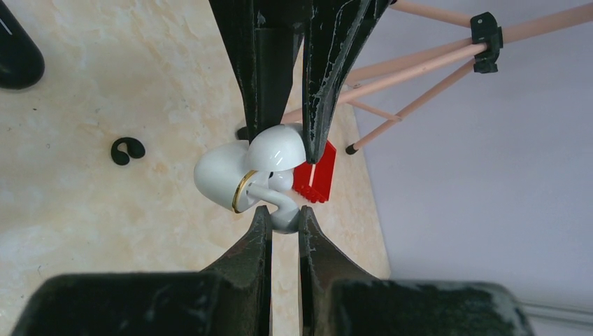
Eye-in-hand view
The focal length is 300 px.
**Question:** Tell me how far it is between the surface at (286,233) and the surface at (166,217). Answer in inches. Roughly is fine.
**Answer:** Somewhere around 8 in.

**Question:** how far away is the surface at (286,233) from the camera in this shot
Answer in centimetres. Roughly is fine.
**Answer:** Roughly 13 cm.

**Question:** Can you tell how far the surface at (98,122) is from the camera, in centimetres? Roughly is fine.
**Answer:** 25 cm, roughly.

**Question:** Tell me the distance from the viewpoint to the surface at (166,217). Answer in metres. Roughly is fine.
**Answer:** 0.29 m or so.

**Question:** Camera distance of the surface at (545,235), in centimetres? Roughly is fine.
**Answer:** Its depth is about 60 cm.

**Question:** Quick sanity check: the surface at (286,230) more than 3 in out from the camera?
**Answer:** Yes

